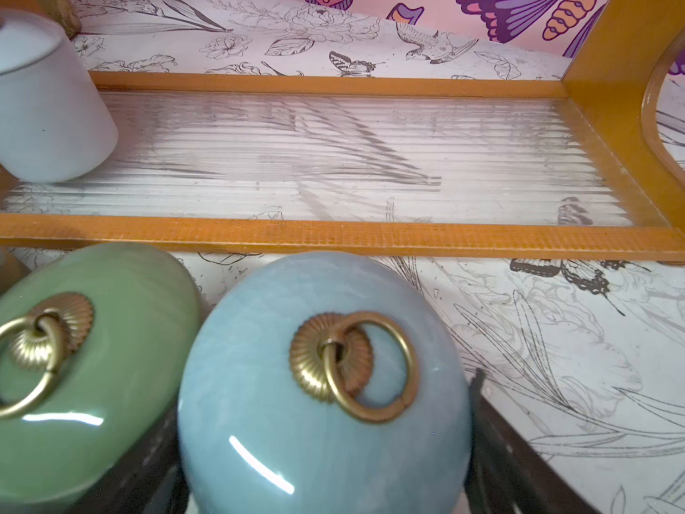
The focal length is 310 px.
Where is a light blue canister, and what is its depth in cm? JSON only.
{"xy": [280, 451], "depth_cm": 6.4}
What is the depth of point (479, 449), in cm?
8.1
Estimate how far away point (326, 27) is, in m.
0.426
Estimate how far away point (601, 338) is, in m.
0.182
